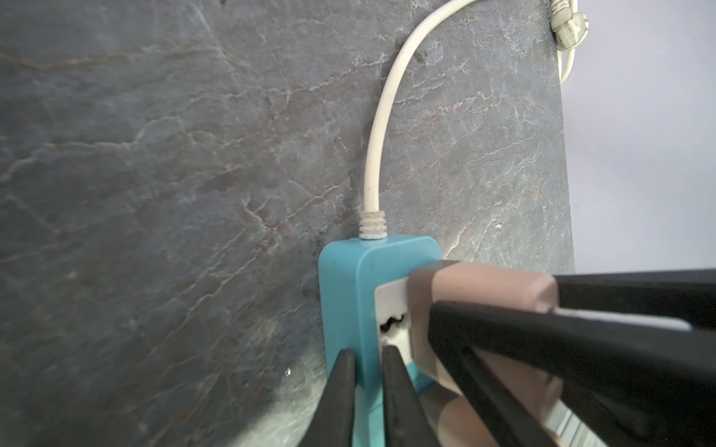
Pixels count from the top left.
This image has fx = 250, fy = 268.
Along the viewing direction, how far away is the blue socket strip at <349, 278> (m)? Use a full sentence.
Measured from the camera, the blue socket strip at <349, 278> is 0.094 m away.

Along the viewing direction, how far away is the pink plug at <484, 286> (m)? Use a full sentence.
Measured from the camera, the pink plug at <484, 286> is 0.081 m away.

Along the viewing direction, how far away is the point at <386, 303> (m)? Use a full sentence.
Measured from the camera, the point at <386, 303> is 0.097 m away.

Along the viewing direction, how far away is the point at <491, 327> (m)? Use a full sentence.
Measured from the camera, the point at <491, 327> is 0.067 m away.

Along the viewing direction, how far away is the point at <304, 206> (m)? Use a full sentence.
Measured from the camera, the point at <304, 206> is 0.112 m away.

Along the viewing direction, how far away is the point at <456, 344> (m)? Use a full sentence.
Measured from the camera, the point at <456, 344> is 0.079 m away.

